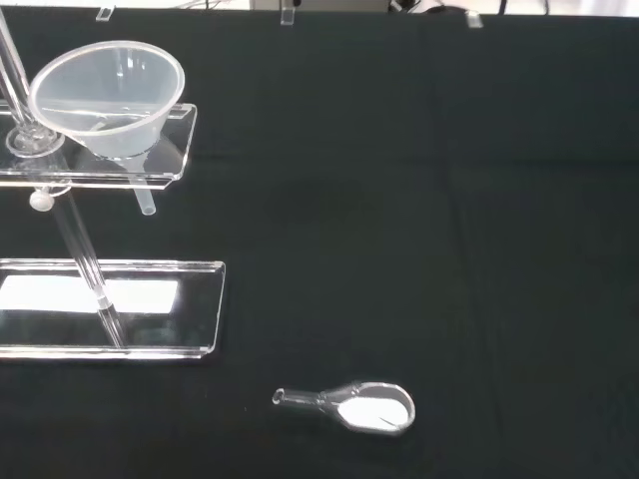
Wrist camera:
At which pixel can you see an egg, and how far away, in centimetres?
This image doesn't seem to have an egg in it.
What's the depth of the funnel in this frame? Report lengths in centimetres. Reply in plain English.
Looks like 39.0 cm.
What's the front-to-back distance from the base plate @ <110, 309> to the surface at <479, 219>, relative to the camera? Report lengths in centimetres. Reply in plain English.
Looks like 8.5 cm.
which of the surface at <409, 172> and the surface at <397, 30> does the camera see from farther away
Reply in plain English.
Farther: the surface at <397, 30>
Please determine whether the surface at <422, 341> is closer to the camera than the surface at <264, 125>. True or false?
True.
